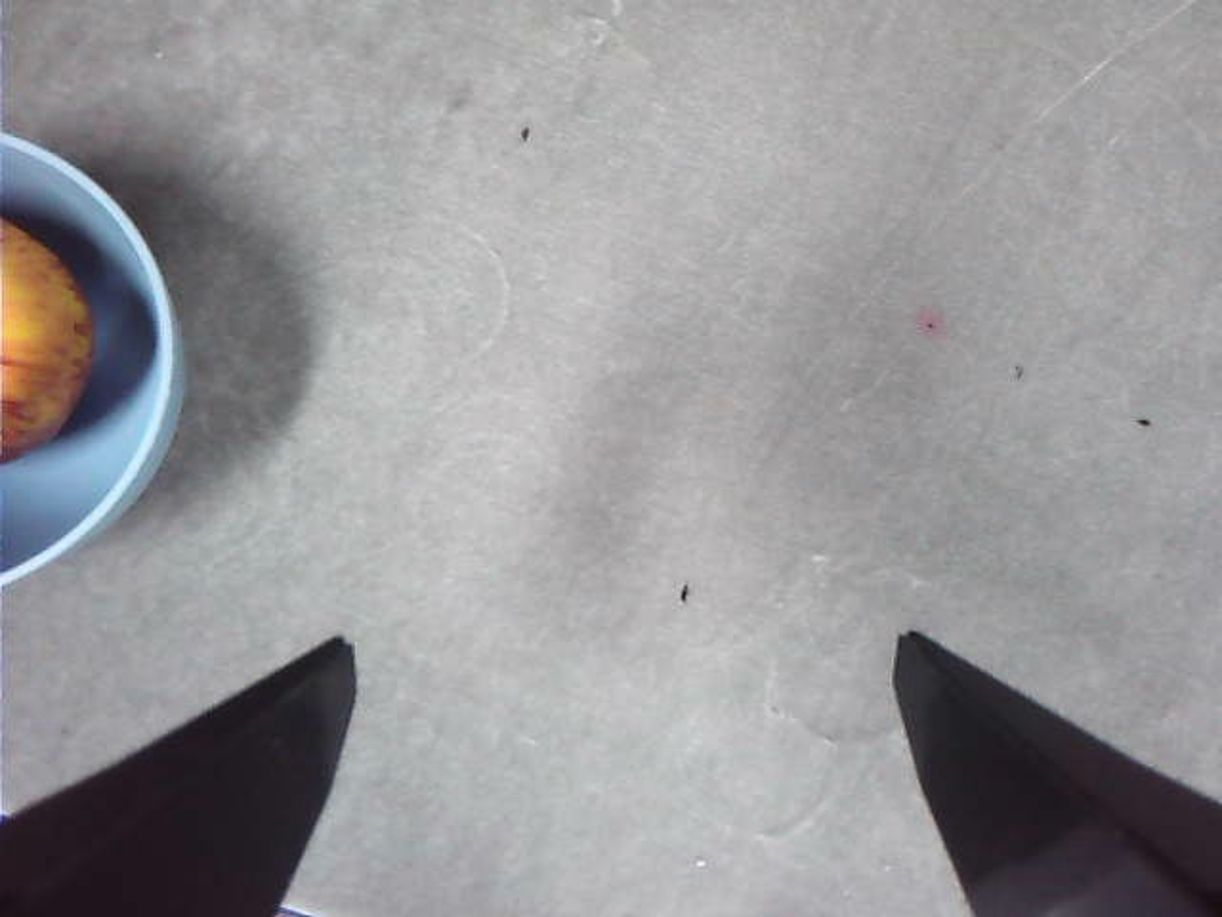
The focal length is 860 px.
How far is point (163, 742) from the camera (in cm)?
9.1
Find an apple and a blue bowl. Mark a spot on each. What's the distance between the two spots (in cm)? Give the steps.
Apple: pixel (44, 310), depth ≈ 21.8 cm
Blue bowl: pixel (73, 486), depth ≈ 24.6 cm
Difference in the image plane ≈ 4.7 cm
Depth difference = 24.6 − 21.8 = 2.8 cm
Distance = √(difference in the image plane² + depth difference²) = √(4.7² + 2.8²) = 5.5 cm
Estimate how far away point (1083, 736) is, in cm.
9.0
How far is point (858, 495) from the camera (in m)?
0.300
